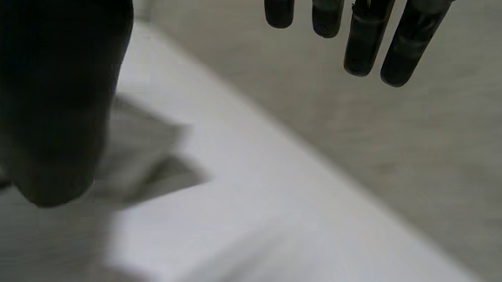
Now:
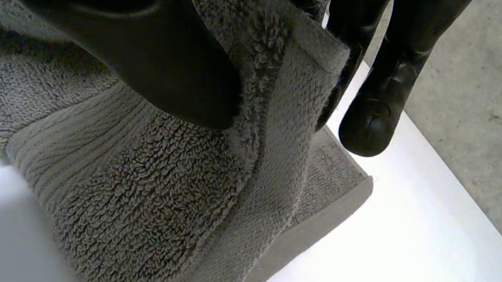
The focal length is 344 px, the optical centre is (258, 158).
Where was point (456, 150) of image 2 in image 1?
[476, 257]
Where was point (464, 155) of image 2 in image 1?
[485, 261]
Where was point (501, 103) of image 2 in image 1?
[501, 209]
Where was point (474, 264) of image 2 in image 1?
out of view
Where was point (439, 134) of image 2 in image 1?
[454, 245]
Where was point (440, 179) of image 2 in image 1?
out of view
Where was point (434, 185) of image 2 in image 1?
out of view
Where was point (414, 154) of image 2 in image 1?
[434, 278]
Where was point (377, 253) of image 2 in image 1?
out of view
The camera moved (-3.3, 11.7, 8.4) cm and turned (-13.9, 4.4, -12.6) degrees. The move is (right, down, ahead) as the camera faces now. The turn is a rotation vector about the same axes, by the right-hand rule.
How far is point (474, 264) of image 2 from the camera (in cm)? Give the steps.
In image 1: out of view, so can't triangulate
Estimated depth ≈ 45.2 cm
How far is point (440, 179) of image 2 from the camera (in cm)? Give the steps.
In image 1: out of view, so can't triangulate
Estimated depth ≈ 55.3 cm
